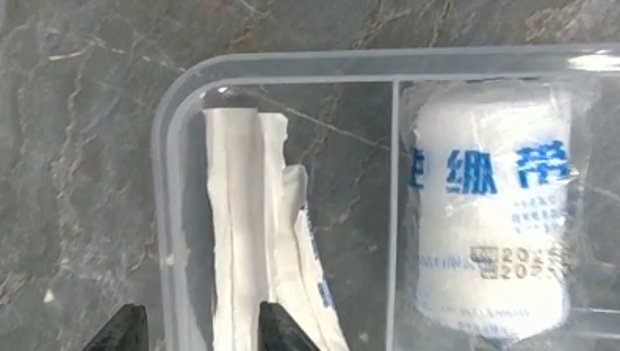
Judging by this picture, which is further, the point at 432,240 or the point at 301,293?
the point at 301,293

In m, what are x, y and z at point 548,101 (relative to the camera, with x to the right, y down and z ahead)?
(0.047, -0.015, 0.146)

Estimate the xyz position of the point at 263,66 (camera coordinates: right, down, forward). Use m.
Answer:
(-0.013, -0.029, 0.182)

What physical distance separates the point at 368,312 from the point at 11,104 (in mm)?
120

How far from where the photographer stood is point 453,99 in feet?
0.497

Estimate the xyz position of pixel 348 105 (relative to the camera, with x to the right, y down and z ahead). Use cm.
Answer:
(0.9, -1.8, 18.2)

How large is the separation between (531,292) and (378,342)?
52 millimetres

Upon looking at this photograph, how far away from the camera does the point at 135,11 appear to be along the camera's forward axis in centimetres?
18.4

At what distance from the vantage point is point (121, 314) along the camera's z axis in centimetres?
12.5

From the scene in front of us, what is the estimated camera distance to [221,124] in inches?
6.72

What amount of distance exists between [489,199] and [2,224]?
14.3 cm

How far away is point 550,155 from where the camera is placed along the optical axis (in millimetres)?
148

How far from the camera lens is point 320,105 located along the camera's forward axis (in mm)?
183

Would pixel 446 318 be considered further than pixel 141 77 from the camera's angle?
No

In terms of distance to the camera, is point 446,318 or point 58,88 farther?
point 58,88

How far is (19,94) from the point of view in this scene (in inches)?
7.55

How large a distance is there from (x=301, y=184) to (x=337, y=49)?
0.036 m

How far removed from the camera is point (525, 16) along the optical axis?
0.572 ft

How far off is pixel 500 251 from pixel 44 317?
0.138m

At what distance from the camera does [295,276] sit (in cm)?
18.0
